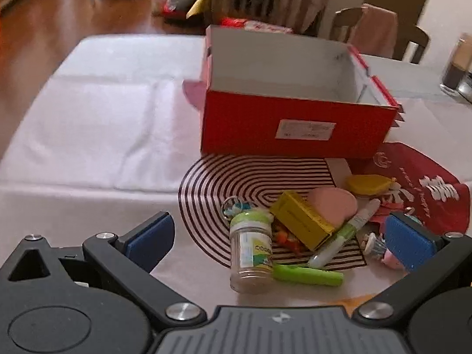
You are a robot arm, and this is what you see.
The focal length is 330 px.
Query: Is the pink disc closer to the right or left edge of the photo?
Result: right
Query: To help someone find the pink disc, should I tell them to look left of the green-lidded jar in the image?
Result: no
